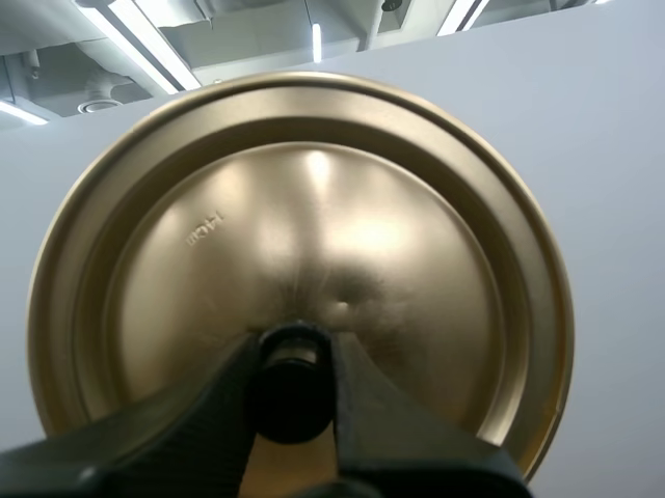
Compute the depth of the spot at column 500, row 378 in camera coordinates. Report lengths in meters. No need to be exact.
0.15 m

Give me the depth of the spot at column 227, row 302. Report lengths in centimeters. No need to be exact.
15 cm

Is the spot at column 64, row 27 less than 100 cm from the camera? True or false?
false

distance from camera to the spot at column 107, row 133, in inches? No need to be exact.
13 in

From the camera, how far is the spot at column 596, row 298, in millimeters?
384 mm

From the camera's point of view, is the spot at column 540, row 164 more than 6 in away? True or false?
true

